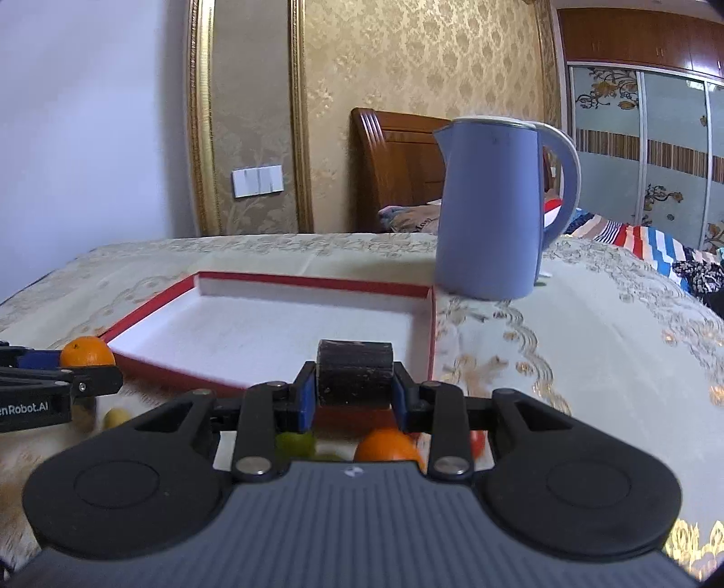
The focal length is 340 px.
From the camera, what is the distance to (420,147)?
4.591 feet

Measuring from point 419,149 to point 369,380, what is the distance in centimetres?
145.5

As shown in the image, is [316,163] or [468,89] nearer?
[316,163]

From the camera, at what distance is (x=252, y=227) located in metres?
1.109

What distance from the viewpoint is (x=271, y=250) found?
0.635 metres

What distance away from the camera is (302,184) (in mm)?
1166

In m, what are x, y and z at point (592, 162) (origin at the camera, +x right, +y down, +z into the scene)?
(2.472, -1.296, 2.665)

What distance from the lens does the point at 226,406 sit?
0.291 ft

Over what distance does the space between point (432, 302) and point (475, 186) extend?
167 mm

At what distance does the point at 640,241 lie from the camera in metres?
1.361

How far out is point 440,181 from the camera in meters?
1.486

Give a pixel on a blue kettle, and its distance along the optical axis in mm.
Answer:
(489, 207), 388 mm

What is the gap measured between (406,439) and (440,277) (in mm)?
315

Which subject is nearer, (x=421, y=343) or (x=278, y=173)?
(x=421, y=343)

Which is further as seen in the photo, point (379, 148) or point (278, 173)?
point (379, 148)

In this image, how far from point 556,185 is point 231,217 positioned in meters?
2.610

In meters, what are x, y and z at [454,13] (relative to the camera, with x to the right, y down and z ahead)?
(0.568, -1.555, 1.374)

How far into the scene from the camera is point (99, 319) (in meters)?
0.387
